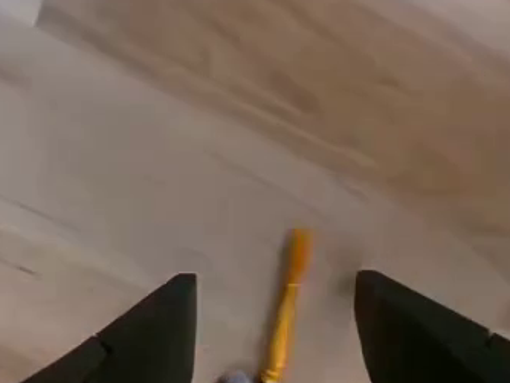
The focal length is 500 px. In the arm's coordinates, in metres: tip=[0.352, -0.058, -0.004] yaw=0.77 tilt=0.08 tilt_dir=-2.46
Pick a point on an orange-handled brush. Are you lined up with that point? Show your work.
Orange-handled brush: at (280, 319)
Spot straight below the gripper: (287, 276)
Offset right in the picture ~ -0.001 m
Offset up in the picture ~ -0.011 m
Picture right, in the arm's axes = (cos(yaw), sin(yaw)) = (cos(0.77), sin(0.77)) = (0.718, 0.696)
Picture up, in the arm's axes = (-sin(yaw), cos(yaw)) = (-0.696, 0.718)
Move = offset right * picture right + offset up * picture up = -0.001 * (0.718, 0.696) + (-0.011) * (-0.696, 0.718) = (0.007, -0.009) m
New position = tip + move = (0.352, -0.058) + (0.007, -0.009) = (0.359, -0.067) m
Length of the move = sqrt(0.007**2 + (-0.009)**2) = 0.011 m
Lined up (within 0.02 m)? 0.011 < 0.02, so yes
